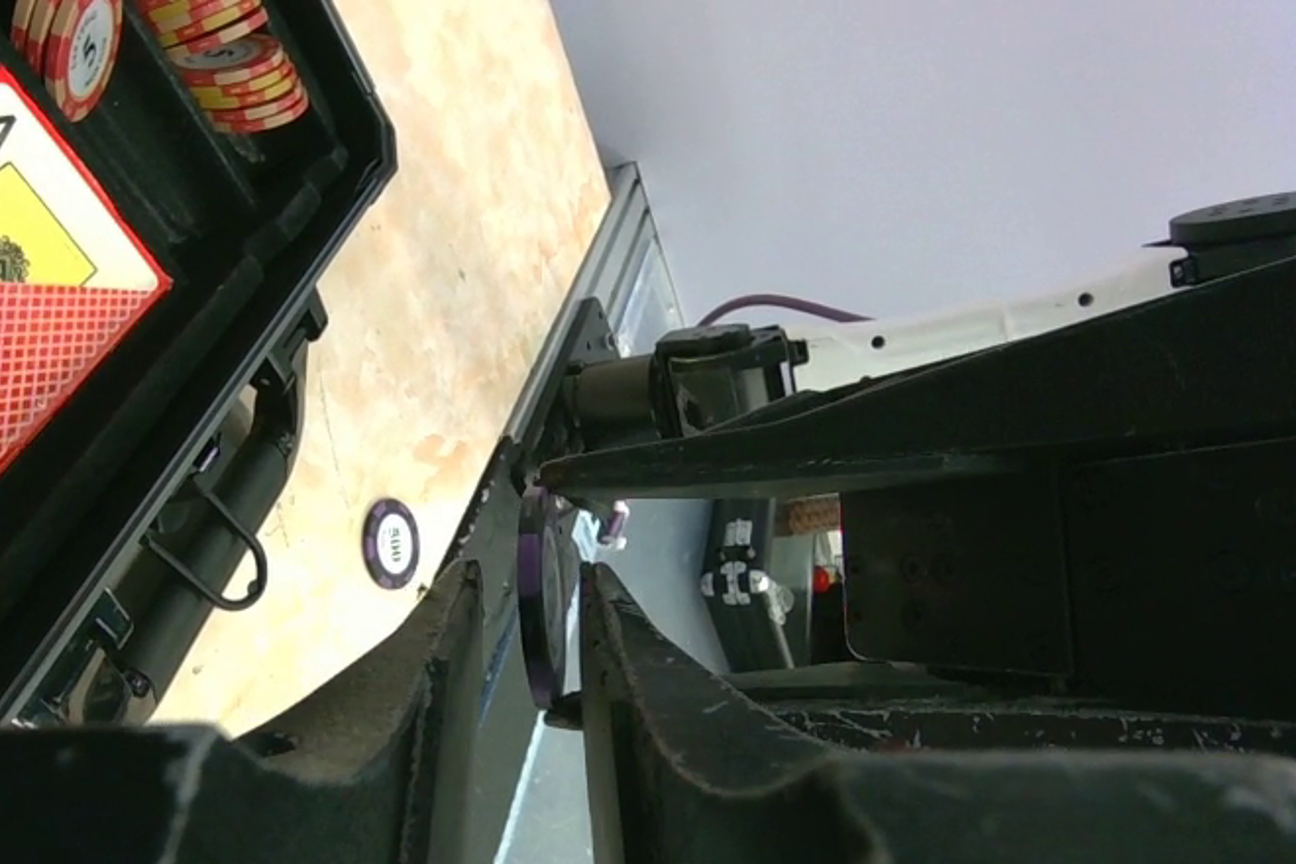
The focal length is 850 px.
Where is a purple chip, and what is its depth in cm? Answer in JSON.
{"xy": [389, 525], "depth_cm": 37.4}
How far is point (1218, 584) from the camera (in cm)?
12.9
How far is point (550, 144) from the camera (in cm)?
59.9
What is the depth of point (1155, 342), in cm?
12.2
